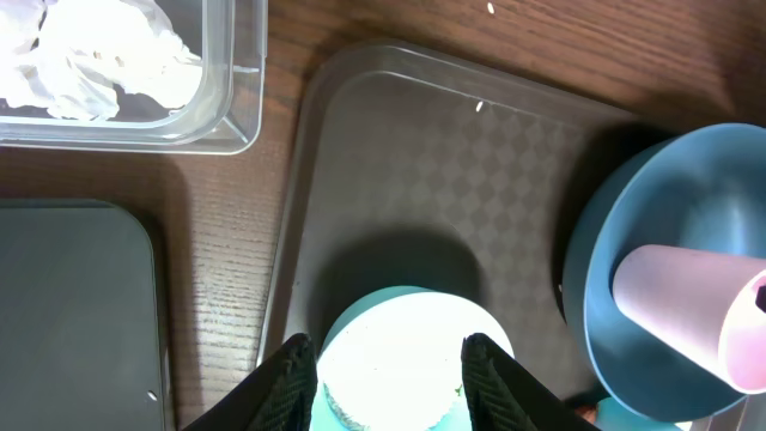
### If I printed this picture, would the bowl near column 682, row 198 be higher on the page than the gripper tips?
yes

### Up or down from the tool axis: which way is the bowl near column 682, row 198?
down

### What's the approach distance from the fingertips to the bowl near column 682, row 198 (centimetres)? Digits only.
19.7

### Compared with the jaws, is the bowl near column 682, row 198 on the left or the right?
right

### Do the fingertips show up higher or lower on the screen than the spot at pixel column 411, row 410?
higher

